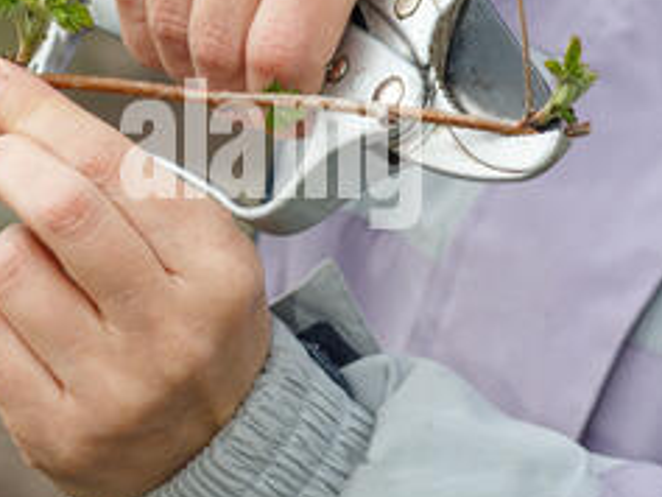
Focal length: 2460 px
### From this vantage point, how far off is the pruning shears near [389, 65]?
0.898 m

